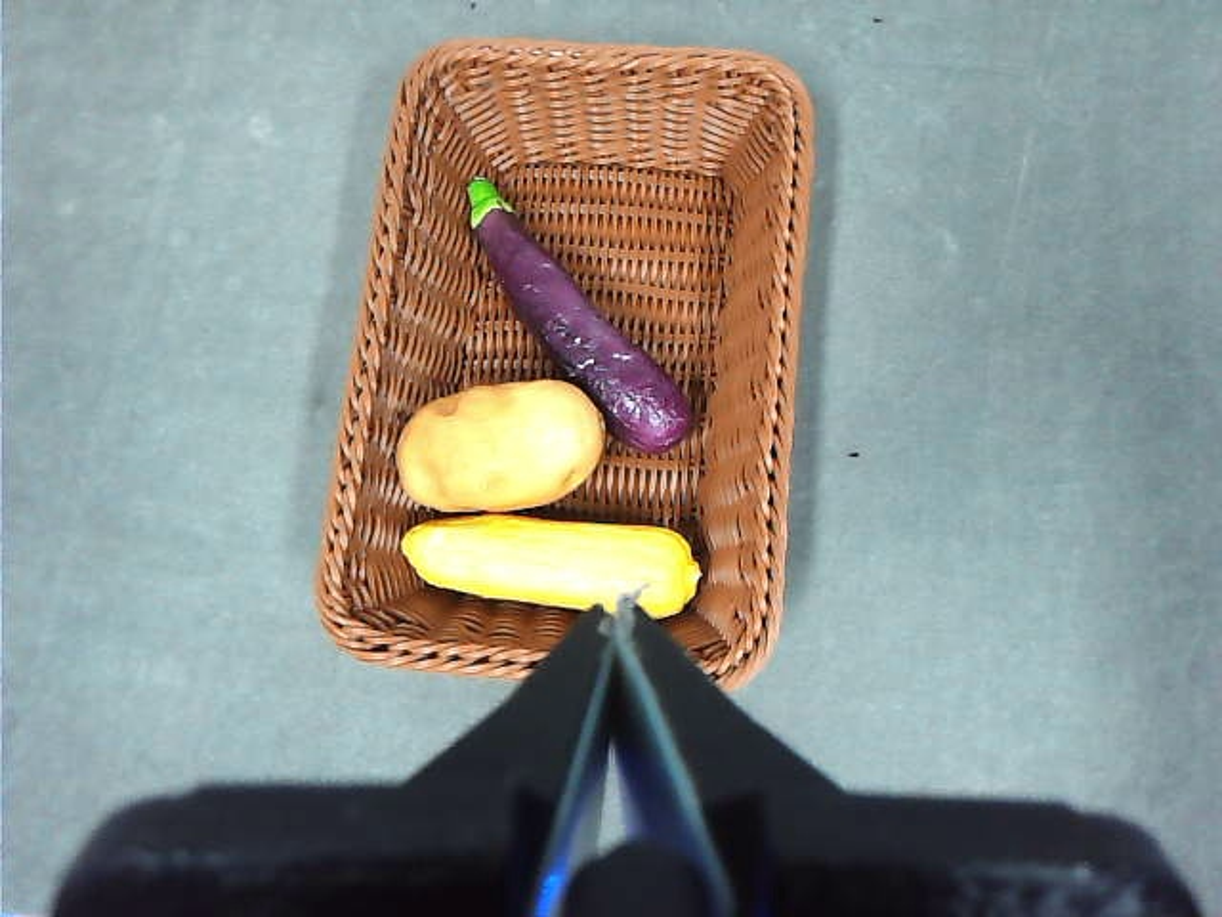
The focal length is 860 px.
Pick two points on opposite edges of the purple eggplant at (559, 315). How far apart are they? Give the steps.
True span ≈ 15.0 cm
Endpoints: (472, 220), (674, 442)
Apparent span = √((674 − 472)² + (442 − 220)²) = 300 px
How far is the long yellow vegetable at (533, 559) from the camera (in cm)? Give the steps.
True span ≈ 13.4 cm
Endpoints: (401, 547), (699, 575)
Apparent span = √((699 − 401)² + (575 − 547)²) = 299 px
Depth = focal length × true span ÷ apparent span = 860 × 13.4 ÷ 299 = 38.5 cm
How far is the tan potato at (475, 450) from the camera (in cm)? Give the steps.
True span ≈ 9.1 cm
Endpoints: (397, 459), (604, 436)
Apparent span = √((604 − 397)² + (459 − 436)²) = 208 px
Depth = focal length × true span ÷ apparent span = 860 × 9.1 ÷ 208 = 37.6 cm
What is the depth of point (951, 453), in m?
0.430
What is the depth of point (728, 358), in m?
0.419
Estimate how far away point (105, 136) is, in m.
0.479
